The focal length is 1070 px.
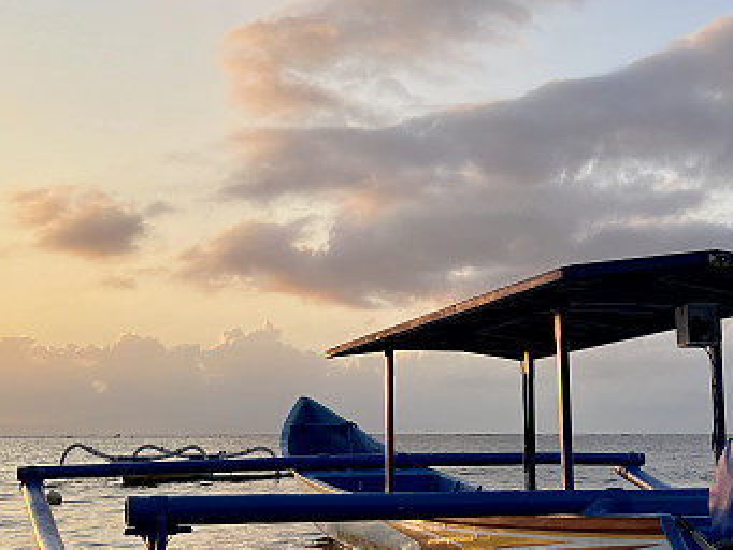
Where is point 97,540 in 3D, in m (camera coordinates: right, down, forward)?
(-5.47, 5.56, 23.17)

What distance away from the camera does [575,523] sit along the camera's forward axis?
927 centimetres

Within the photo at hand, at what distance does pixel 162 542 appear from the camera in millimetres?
8589

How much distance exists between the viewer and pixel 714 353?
10.7m

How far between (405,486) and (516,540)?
840cm

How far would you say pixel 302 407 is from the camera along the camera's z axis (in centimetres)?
2720

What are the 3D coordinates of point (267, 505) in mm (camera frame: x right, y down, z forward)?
(-779, 1887, 8849)

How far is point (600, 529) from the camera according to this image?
8.89 metres

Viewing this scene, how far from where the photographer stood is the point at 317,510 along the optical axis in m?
8.89

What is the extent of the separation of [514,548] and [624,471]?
21.7 feet

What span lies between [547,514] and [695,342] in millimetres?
2369

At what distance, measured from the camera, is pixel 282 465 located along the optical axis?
68.4ft

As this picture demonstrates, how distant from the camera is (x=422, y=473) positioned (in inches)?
744

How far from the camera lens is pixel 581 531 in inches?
363

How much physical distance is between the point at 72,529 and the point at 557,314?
19010mm

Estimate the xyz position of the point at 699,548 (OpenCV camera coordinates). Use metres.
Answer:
(2.58, 2.14, 7.94)

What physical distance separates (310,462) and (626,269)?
1194cm
